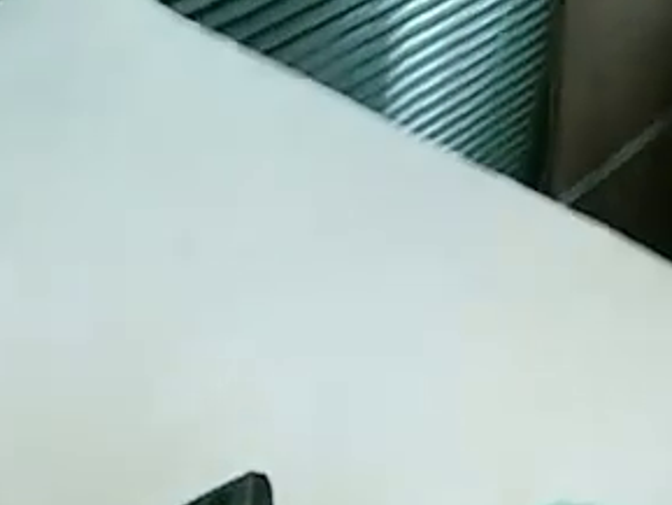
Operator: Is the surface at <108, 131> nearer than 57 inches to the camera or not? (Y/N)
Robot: Y
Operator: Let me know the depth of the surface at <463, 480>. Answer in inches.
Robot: 17 inches
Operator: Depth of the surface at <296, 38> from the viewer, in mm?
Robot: 1052 millimeters
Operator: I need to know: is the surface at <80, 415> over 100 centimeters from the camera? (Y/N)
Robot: N
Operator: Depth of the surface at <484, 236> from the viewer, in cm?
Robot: 56 centimeters
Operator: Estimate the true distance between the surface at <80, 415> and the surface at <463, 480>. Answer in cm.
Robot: 17 centimeters
